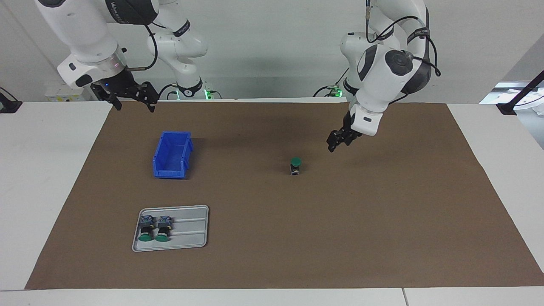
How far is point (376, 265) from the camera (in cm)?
82.5
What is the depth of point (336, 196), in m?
0.967
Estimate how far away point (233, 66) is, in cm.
180.5
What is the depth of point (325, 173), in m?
1.023
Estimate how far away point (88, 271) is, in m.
0.801
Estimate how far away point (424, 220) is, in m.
0.916
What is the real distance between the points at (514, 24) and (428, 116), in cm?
110.1
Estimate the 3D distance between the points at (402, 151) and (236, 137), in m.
0.696
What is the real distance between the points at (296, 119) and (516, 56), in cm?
182.1
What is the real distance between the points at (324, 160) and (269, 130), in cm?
27.3
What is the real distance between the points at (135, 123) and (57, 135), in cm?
31.3
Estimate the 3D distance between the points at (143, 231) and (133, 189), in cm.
19.3
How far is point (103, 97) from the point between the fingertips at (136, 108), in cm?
8.0
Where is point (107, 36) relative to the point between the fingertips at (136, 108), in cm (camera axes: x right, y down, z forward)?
5.6, -10.5, -21.7
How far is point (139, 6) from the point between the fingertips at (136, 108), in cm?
29.9
